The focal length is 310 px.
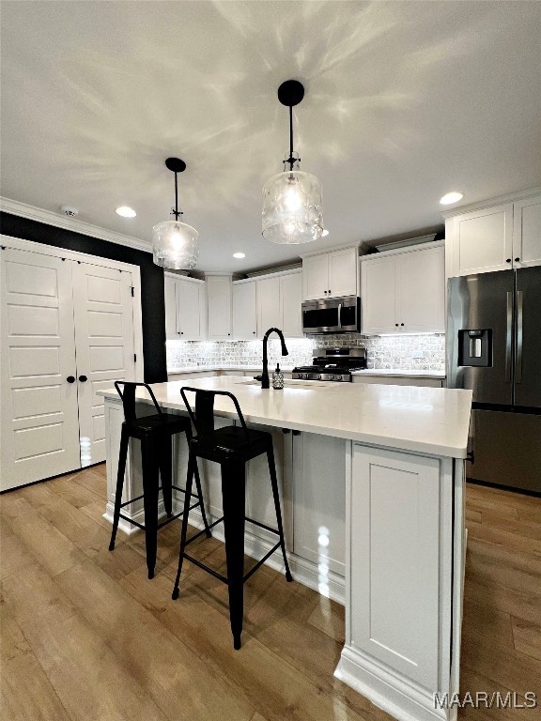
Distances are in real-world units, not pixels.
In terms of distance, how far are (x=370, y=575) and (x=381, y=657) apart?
0.29 metres

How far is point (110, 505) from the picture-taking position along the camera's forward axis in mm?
2303

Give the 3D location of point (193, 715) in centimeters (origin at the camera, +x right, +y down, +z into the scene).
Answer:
(-26, 122, 105)

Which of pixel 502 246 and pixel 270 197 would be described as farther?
pixel 502 246

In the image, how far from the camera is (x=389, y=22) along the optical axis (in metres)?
1.25

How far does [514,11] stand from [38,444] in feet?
14.1

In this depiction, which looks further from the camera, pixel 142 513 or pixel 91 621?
pixel 142 513

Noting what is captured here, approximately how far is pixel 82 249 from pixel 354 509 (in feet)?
12.0

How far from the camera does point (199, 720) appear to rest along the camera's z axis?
3.40 ft

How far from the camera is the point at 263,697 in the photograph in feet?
3.63

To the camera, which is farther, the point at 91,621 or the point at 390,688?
the point at 91,621

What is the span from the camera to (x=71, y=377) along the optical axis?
10.5 ft

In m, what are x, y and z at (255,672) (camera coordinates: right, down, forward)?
(-0.06, 1.22, 1.19)

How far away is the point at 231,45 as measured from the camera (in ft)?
4.36

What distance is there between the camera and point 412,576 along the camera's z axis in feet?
3.33

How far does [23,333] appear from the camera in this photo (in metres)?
2.86

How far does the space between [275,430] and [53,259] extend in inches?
115

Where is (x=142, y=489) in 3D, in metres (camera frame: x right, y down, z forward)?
(-0.91, 0.92, 2.18)

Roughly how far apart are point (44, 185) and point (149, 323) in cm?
181

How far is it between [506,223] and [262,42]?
259cm

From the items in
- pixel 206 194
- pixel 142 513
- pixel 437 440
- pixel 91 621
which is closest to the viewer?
pixel 437 440

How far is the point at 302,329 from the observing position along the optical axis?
4449 mm

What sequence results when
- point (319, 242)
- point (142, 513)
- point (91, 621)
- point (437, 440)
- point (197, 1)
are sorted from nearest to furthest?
point (437, 440) → point (197, 1) → point (91, 621) → point (142, 513) → point (319, 242)
